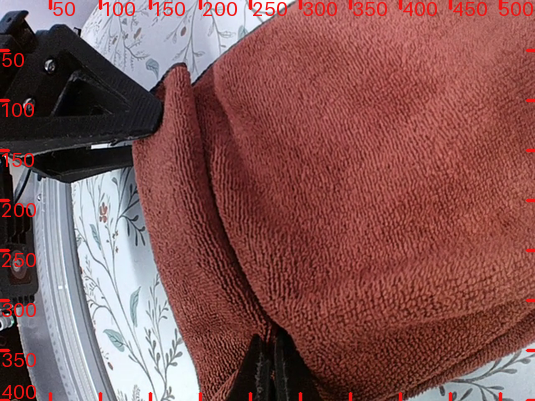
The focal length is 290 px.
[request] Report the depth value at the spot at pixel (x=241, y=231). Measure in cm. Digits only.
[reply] 9.2
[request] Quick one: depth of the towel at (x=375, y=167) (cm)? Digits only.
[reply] 7.7
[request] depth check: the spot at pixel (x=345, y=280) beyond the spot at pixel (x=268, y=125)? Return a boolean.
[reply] False
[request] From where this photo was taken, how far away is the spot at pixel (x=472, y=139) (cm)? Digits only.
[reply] 6.1
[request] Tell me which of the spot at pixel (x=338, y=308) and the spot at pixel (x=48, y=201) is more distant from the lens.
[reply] spot at pixel (x=48, y=201)
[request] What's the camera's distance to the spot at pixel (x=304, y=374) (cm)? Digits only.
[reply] 6.5
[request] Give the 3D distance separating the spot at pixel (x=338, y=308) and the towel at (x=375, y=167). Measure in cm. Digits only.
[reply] 4.0
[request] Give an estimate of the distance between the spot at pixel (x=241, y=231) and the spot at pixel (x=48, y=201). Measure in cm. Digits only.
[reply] 33.6
